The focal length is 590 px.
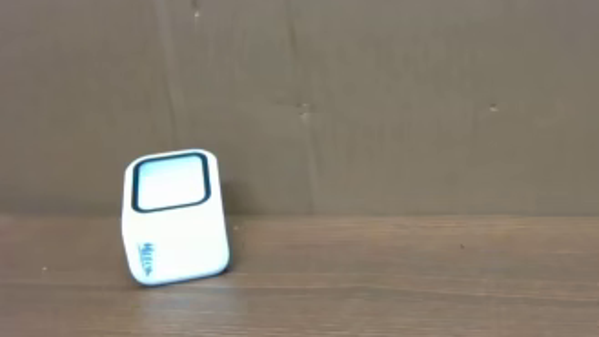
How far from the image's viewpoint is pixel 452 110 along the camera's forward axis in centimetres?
58.3

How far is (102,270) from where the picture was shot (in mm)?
591

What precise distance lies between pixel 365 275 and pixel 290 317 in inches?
3.39

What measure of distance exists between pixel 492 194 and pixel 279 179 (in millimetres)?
232

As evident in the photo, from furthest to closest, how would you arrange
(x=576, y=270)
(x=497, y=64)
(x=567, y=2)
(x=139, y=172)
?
(x=139, y=172) → (x=497, y=64) → (x=567, y=2) → (x=576, y=270)

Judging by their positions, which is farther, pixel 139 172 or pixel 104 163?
pixel 104 163

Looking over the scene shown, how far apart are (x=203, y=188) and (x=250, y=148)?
108 millimetres

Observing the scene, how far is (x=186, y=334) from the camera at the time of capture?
46.5 centimetres

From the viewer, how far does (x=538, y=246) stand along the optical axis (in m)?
0.53

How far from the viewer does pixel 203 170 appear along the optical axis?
59.1cm

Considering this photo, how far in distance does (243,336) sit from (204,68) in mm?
307

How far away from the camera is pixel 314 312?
47.1 centimetres

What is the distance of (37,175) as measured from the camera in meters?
0.76

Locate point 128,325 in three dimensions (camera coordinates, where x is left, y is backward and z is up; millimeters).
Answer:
(139, -489, -129)

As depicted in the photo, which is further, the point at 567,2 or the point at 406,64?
the point at 406,64

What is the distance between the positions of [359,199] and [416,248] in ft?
0.35

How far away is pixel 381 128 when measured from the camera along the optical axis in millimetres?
611

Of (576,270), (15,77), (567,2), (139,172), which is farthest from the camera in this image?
(15,77)

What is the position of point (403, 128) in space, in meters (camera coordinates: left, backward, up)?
(-0.108, -0.605, 0.040)

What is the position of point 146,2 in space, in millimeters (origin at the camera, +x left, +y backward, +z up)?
(153, -639, 167)

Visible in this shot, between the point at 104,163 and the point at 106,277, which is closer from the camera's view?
the point at 106,277

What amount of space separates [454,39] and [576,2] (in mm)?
112

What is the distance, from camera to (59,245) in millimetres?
663
